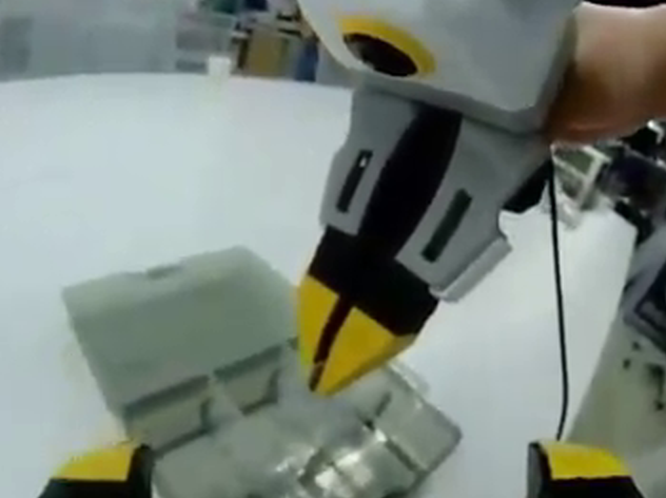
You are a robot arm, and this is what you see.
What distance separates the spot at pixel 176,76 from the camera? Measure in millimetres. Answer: The depth is 997 mm.
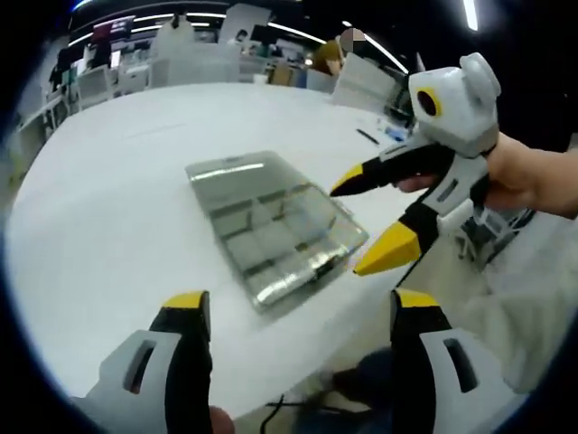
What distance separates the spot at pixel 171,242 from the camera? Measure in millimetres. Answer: The depth is 201 mm.
